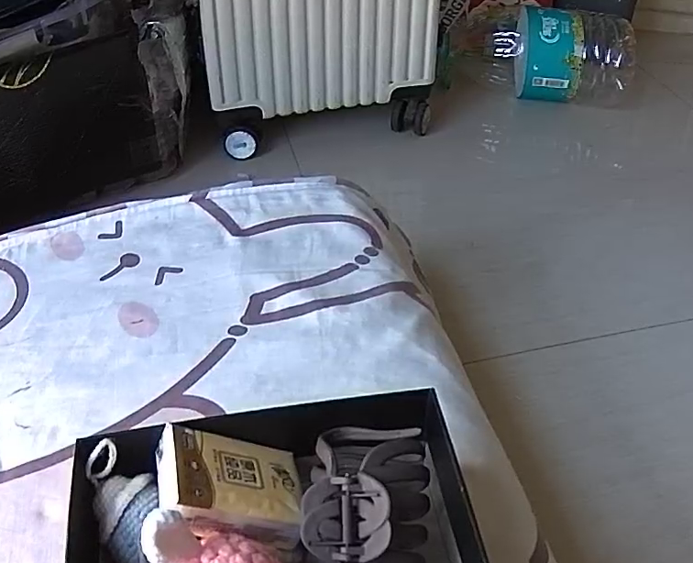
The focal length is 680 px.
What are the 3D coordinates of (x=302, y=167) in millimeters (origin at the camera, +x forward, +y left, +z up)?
(1012, 67, 172)

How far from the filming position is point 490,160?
1.02m

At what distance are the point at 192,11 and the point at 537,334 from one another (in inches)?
27.33

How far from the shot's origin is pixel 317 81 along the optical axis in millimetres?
1007

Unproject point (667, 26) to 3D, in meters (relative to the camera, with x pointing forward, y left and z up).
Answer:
(1.566, -0.796, 0.713)

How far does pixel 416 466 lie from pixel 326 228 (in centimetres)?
30.1

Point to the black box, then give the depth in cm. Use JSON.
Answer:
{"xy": [475, 535], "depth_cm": 29.0}

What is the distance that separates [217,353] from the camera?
1.569ft

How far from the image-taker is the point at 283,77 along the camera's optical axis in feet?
3.26

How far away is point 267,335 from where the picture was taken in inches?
19.33

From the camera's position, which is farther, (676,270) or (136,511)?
(676,270)

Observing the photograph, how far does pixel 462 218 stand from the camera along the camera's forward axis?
35.44 inches

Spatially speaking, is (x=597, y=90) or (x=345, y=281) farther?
(x=597, y=90)

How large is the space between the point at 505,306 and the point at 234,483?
508mm

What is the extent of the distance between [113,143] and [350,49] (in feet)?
1.19

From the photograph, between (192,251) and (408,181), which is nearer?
(192,251)

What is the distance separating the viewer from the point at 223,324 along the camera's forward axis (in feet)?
1.65

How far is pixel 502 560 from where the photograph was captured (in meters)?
0.36
